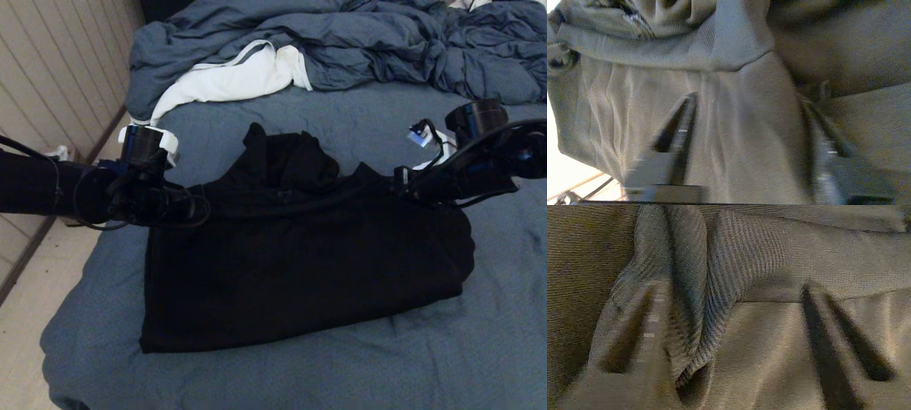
Query: What's the z-distance of the ribbed cuff at (693, 265) from the camera? I need it in cm.
Result: 11.2
Query: Could you check if the point at (755, 308) is closer to the camera than 8.7 centimetres? Yes or no?
Result: no
Query: the point at (772, 408) further than 7.7 centimetres from cam
Yes or no?
Result: yes
Query: Report the depth value at the point at (640, 218). I need it in cm.
Result: 11.3
